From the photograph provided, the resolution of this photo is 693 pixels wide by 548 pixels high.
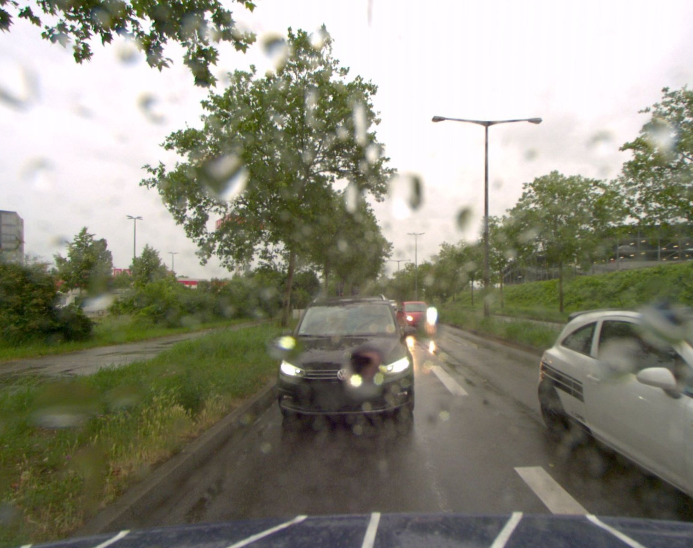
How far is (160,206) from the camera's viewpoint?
1415 centimetres

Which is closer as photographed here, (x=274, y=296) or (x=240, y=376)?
(x=240, y=376)

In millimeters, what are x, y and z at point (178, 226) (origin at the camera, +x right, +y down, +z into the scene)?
(-5379, -1495, 14285)

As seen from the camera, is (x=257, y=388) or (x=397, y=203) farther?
(x=397, y=203)

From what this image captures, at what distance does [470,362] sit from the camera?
34.4ft

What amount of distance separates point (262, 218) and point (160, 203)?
11.2 feet

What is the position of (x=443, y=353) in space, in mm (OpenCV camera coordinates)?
(2991, 2401, 12343)

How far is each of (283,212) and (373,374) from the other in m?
9.61

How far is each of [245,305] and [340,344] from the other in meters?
28.2

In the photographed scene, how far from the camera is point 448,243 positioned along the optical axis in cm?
7871

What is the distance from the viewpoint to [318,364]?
17.6ft

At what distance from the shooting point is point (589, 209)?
3301 cm

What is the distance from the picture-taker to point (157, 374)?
30.7ft

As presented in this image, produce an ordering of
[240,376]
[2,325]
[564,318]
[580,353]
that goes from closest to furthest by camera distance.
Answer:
1. [580,353]
2. [240,376]
3. [2,325]
4. [564,318]

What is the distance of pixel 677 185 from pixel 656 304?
80.7ft

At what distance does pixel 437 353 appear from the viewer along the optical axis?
1234cm

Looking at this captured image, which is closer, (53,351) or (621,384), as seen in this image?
(621,384)

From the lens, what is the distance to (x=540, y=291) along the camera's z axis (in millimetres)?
74038

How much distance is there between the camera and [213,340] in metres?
11.4

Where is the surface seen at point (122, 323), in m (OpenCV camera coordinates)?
(-9.76, 2.23, 19.17)

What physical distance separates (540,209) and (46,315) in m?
29.7

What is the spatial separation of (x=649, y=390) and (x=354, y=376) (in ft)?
9.67

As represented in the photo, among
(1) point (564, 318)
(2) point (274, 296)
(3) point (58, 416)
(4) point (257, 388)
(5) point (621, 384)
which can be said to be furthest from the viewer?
(2) point (274, 296)
